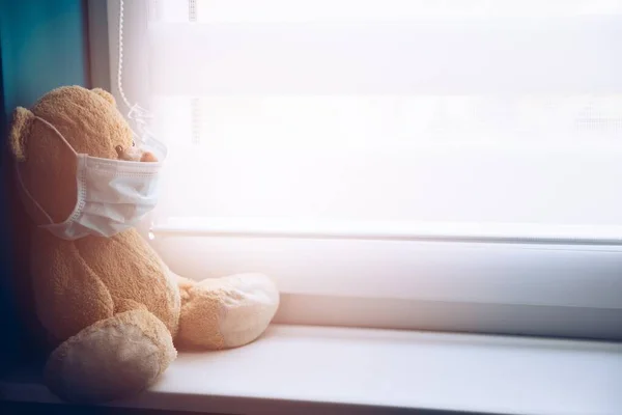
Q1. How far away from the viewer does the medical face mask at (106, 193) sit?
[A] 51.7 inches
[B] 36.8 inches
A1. B

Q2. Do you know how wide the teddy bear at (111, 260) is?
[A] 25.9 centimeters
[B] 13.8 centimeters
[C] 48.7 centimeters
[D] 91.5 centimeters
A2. A

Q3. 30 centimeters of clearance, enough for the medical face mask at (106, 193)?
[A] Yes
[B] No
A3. A

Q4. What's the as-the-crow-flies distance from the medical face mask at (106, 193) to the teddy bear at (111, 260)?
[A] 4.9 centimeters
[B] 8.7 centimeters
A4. B

